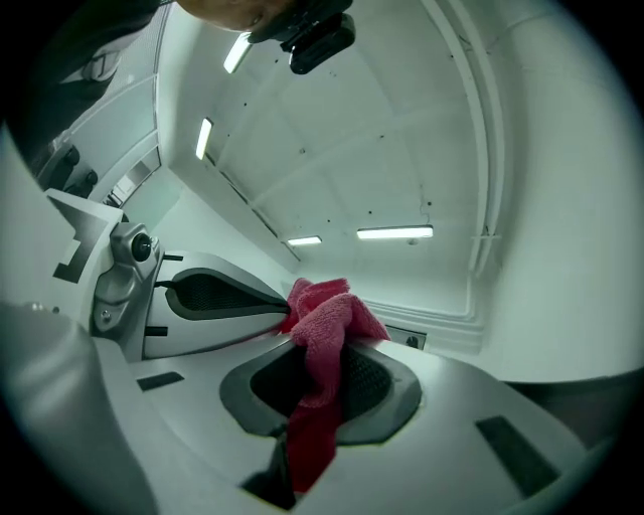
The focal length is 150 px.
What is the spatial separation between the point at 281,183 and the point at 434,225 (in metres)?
3.063

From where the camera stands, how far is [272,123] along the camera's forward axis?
1958 mm

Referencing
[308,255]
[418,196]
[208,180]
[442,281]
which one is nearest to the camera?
[418,196]

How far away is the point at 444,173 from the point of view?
150.5 centimetres

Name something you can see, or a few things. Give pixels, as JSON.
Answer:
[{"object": "cloth", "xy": [325, 325]}]

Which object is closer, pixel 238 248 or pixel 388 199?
pixel 388 199

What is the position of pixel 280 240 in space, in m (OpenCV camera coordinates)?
(-1.426, -0.604, 5.068)

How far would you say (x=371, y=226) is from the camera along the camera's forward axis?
2924 mm

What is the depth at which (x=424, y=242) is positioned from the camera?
8.183 feet

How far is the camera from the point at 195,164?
2.991m

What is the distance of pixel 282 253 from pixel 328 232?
7.086 ft

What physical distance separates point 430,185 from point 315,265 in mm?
3983

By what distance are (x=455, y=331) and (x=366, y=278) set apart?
214.5cm

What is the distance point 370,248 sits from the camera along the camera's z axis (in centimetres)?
337.9

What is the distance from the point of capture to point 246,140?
2.419m

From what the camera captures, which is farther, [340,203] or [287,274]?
[287,274]

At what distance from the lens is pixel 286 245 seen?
17.233 ft

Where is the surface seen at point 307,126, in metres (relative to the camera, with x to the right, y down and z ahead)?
(-0.216, -1.947, 1.820)
